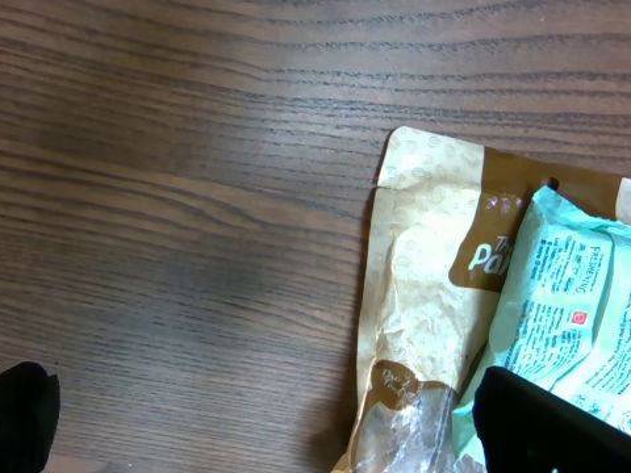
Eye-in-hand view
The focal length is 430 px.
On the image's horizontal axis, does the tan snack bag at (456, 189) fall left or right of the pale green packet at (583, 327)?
left
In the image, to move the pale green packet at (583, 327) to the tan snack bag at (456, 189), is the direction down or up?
up
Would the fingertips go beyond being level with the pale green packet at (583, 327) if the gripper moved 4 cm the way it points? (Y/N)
N
